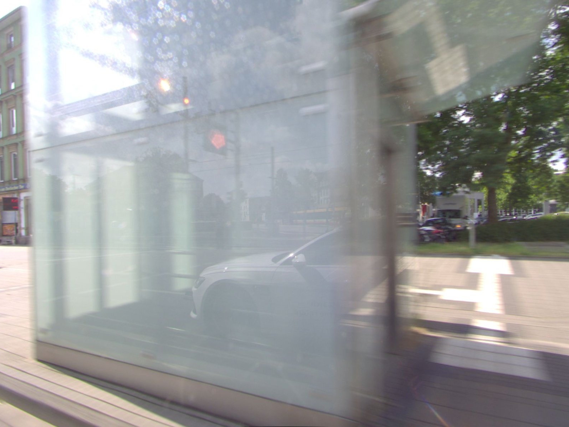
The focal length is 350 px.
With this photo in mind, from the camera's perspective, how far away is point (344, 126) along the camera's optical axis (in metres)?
2.03

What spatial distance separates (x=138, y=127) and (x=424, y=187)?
232 ft

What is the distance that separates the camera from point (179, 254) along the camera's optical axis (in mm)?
2646

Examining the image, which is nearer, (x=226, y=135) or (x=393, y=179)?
(x=226, y=135)

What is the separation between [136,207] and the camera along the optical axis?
2.89 m

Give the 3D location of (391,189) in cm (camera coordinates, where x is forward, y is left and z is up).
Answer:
(379, -116, 25)

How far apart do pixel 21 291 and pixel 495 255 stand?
1296 cm

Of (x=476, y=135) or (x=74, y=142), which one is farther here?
(x=476, y=135)

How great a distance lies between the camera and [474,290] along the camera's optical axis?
6.79m

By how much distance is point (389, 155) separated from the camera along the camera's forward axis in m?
3.79

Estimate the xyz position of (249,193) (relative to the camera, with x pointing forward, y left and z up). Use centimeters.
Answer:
(236, 23, 13)

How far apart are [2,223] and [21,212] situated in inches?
110

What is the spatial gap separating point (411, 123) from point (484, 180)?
10366mm

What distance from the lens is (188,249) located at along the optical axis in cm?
260

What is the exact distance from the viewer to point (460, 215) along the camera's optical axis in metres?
27.5

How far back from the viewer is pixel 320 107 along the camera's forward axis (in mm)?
2116

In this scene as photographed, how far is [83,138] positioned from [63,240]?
3.17 feet

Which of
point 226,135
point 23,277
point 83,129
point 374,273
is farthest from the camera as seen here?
point 23,277

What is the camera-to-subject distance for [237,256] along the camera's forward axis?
2380 mm

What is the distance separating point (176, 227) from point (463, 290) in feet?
20.6

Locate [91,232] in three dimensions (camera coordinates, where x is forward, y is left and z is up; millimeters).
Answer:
(3125, 1730, -163)

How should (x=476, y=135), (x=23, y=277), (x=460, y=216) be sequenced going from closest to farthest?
(x=23, y=277) < (x=476, y=135) < (x=460, y=216)

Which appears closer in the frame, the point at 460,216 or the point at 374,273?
the point at 374,273
